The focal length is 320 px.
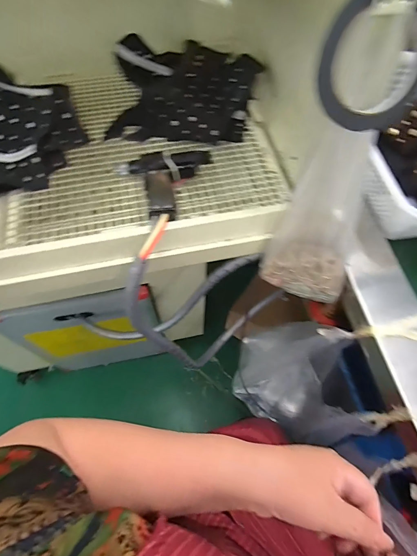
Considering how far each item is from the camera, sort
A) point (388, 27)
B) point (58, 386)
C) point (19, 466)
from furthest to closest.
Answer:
point (58, 386)
point (388, 27)
point (19, 466)

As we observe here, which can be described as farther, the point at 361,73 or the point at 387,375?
the point at 387,375

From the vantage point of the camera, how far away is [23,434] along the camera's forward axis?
275 mm

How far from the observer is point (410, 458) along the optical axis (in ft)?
1.355

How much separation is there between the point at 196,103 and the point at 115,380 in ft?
3.050

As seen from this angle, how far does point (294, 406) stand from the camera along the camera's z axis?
730mm

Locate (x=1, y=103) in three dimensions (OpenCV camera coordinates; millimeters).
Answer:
(-335, -283, 523)

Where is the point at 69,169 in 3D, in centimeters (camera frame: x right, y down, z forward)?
(-22.9, -17.8, 53.1)

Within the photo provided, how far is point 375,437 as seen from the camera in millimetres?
488

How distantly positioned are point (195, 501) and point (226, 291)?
0.903 metres

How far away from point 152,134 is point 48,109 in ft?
0.575

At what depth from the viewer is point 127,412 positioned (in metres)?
1.113

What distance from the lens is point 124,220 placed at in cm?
49.1

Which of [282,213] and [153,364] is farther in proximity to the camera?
[153,364]

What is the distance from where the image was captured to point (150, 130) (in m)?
0.575

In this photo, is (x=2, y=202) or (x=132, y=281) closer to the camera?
(x=132, y=281)

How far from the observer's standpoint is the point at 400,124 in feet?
2.014

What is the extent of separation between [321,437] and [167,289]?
0.437 meters

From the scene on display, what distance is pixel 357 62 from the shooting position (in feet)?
0.988

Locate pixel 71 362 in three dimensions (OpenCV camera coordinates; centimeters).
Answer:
(-45.9, 28.2, 108.0)

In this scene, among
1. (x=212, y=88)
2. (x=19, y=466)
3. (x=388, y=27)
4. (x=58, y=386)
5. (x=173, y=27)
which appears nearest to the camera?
(x=19, y=466)

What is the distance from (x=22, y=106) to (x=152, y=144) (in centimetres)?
21.5

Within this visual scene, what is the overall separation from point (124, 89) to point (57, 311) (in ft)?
1.597
